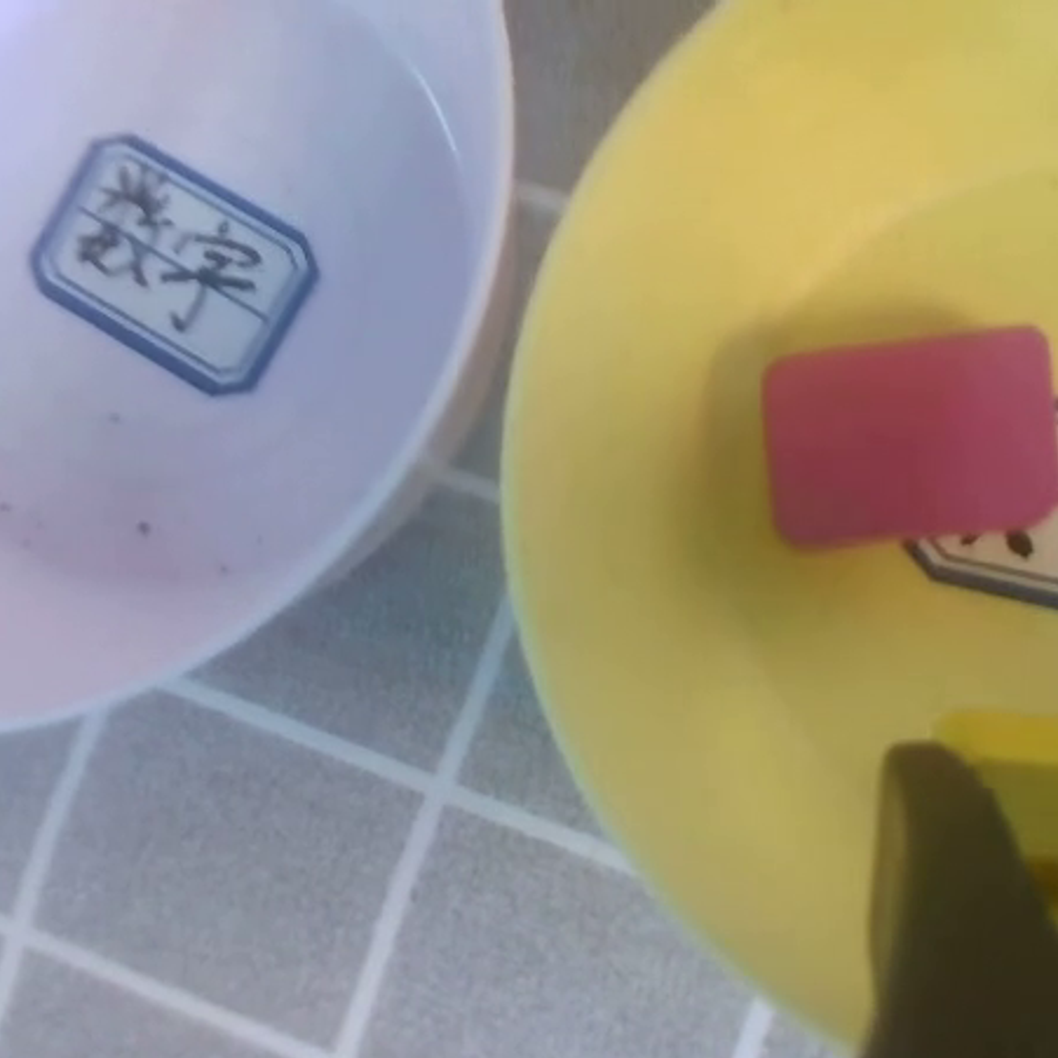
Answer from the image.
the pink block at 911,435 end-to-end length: 33 millimeters
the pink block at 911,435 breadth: 23 millimeters
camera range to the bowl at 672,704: 158 millimeters
